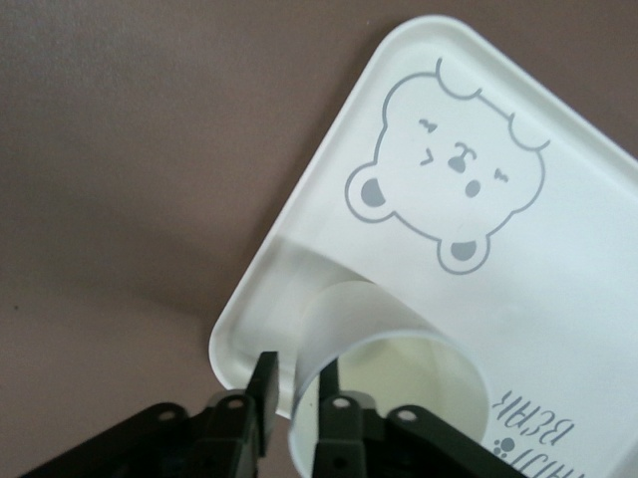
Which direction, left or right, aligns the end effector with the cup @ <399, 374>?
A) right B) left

A

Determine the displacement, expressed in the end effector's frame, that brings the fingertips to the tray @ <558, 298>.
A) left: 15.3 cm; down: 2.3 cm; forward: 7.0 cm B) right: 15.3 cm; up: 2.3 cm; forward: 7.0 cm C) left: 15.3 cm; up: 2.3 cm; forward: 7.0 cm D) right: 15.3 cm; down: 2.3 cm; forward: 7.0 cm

B

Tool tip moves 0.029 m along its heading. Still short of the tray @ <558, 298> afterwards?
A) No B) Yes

B

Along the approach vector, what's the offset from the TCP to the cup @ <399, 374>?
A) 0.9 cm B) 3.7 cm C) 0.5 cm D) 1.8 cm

B

